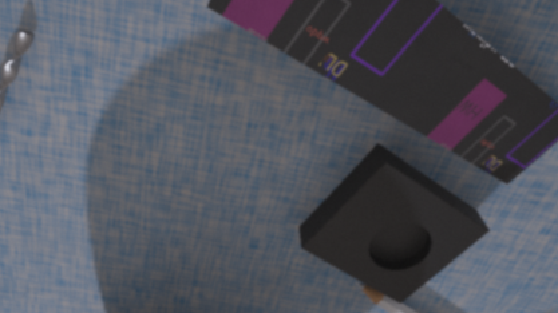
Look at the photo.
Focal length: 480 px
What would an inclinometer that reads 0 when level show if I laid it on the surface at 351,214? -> 0°
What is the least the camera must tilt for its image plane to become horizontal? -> 29°
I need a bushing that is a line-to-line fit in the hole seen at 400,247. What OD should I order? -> 3 cm
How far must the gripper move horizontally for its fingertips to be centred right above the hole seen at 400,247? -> 10 cm
